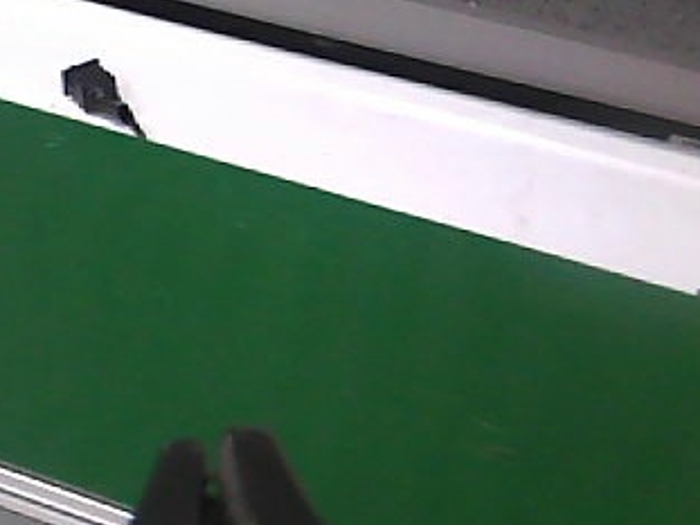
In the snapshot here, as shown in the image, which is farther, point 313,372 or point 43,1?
point 43,1

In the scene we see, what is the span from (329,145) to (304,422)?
225 mm

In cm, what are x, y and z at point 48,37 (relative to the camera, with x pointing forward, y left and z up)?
(56.6, 15.8, 11.8)

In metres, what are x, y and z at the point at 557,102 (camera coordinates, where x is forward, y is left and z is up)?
(0.577, -0.104, 0.081)

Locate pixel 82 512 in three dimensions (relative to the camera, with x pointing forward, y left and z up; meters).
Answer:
(0.312, 0.076, -0.071)

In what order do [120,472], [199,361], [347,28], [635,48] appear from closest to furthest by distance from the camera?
[120,472] → [199,361] → [635,48] → [347,28]

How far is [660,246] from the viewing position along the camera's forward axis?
51.8cm

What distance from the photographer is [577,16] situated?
52.3 cm

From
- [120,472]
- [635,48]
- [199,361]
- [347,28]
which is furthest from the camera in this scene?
[347,28]

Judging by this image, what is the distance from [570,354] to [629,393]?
21 mm

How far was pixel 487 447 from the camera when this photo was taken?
34.2 cm

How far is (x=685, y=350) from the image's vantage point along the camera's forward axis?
382mm

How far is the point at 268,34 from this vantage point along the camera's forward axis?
23.04 inches

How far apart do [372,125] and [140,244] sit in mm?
203

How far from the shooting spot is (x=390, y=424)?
34.2cm

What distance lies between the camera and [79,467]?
0.313m

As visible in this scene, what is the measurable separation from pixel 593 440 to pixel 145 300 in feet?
0.477

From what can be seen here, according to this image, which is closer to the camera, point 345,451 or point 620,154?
point 345,451

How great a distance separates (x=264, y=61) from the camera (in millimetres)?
575

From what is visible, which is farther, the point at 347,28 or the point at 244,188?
the point at 347,28

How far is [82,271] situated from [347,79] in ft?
0.816

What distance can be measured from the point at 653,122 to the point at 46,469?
375 millimetres

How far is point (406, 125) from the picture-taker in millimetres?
555
